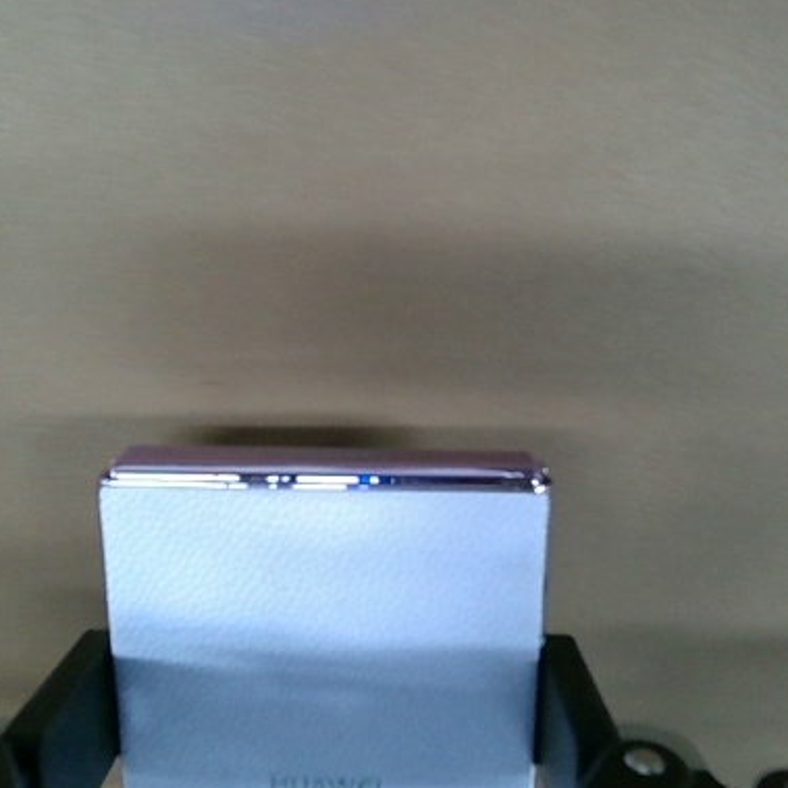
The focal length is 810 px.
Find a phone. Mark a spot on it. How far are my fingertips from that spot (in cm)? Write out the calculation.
Where the fingertips would meet: at (336, 664), depth ≈ 16.4 cm
Phone: at (327, 612), depth ≈ 13.2 cm
Ahead = object depth - fingertip depth = 13.2 - 16.4 = -3.2 cm
Right of the fingertips ≈ 0.1 cm
Down from the fingertips ≈ -2.0 cm
Total distance = √(ahead² + right² + down²) = √((-3.2)² + 0.1² + (-2.0)²) = 3.8 cm
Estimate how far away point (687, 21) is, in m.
0.160
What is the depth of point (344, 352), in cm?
16.7
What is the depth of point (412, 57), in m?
0.156
